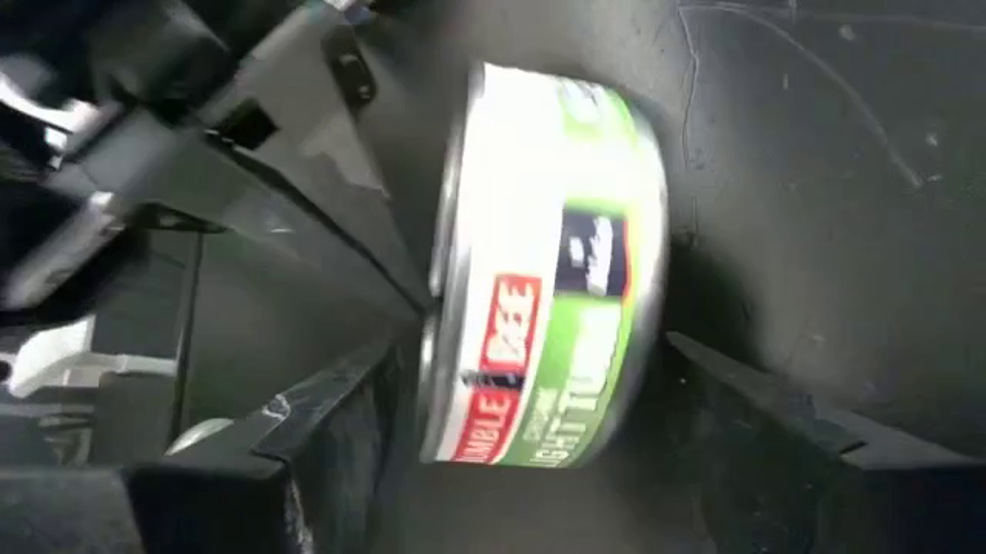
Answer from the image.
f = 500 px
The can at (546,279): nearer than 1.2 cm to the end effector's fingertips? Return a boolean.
false

